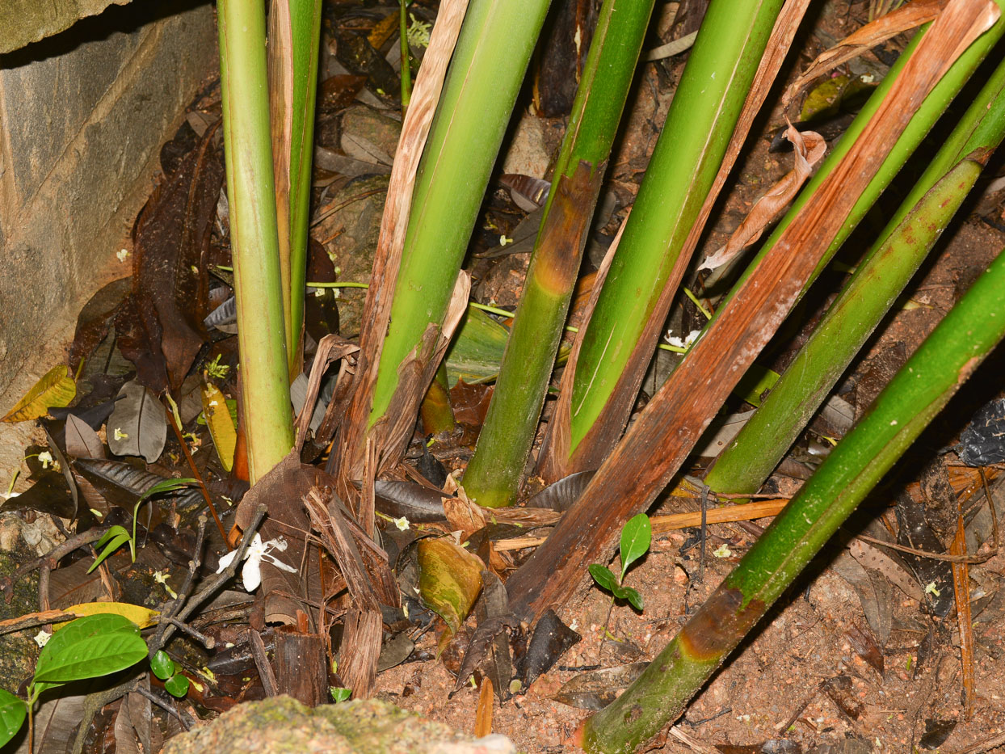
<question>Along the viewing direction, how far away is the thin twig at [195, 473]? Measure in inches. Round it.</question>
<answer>22</answer>
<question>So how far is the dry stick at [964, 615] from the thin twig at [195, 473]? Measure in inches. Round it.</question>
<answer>16</answer>
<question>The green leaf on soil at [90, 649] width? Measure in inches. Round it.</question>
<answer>1</answer>
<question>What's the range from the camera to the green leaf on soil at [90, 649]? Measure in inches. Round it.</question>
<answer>17</answer>
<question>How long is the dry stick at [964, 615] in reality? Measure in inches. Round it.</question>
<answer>4</answer>
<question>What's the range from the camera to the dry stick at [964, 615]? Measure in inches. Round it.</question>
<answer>22</answer>
